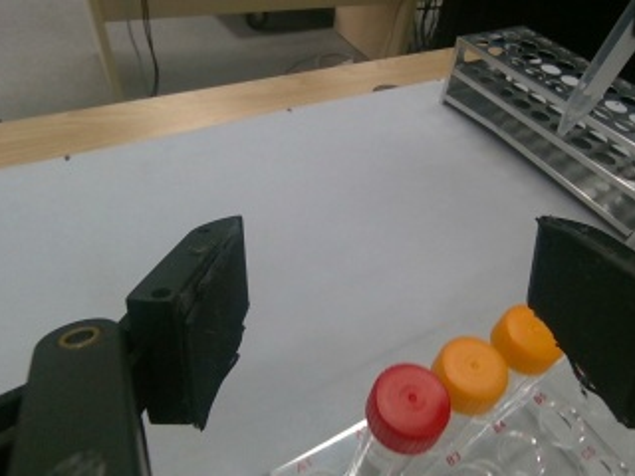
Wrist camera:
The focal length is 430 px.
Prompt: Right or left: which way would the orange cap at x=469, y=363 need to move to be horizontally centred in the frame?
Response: left

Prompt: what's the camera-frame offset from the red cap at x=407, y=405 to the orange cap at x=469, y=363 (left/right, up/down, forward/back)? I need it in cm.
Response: right: 2.0 centimeters; up: 0.6 centimeters; forward: 1.5 centimeters

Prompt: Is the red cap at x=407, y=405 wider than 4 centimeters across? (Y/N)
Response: N

